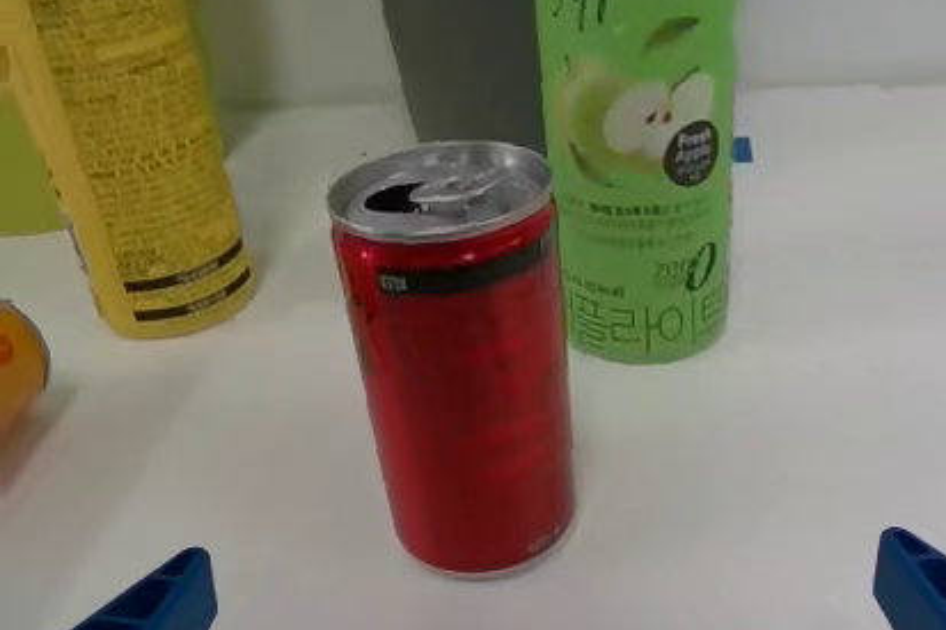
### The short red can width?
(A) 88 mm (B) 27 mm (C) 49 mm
(C) 49 mm

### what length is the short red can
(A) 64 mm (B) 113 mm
(B) 113 mm

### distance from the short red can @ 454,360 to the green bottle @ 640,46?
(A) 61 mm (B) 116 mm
(B) 116 mm

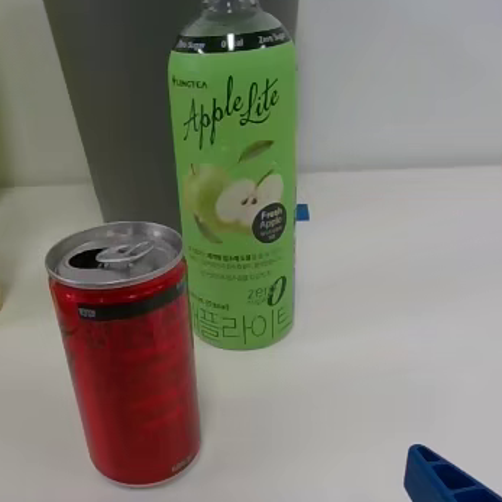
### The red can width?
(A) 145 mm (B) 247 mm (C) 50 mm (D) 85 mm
(C) 50 mm

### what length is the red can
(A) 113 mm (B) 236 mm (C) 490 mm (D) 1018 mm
(A) 113 mm

